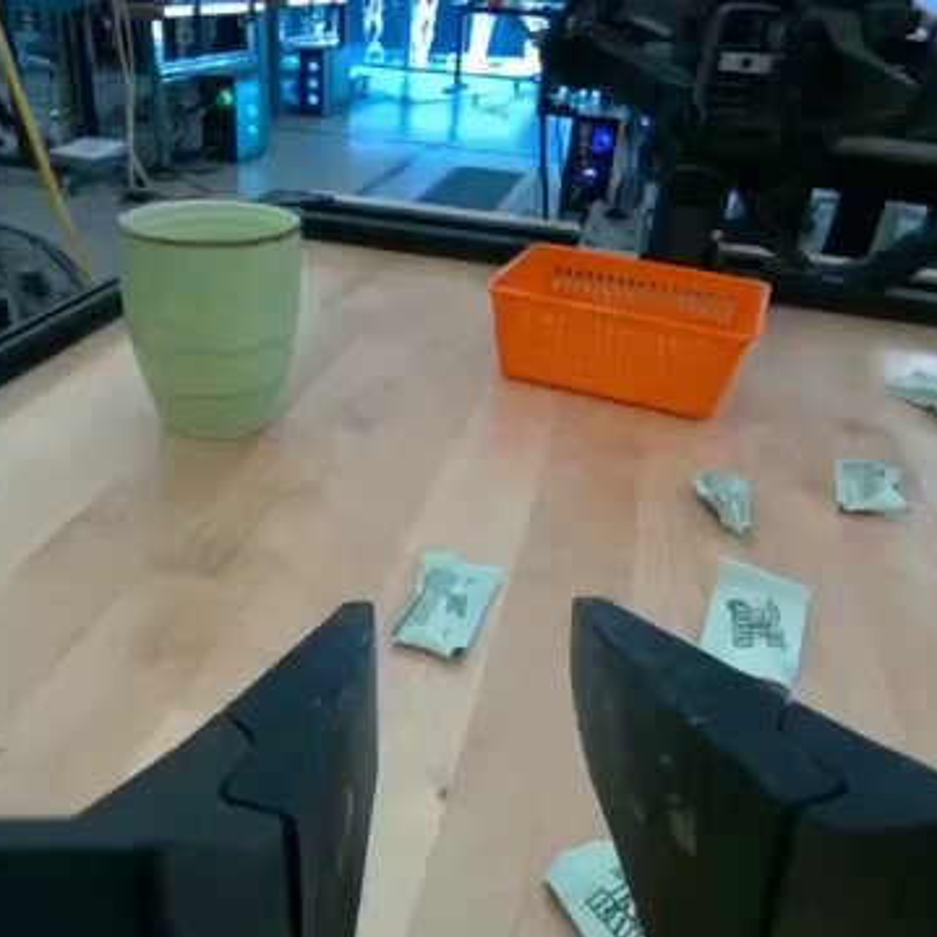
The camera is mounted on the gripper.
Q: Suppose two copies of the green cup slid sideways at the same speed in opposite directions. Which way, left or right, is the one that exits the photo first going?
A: left
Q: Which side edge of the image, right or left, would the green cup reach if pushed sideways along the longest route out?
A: right
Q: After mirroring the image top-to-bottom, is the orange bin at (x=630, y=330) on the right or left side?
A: right
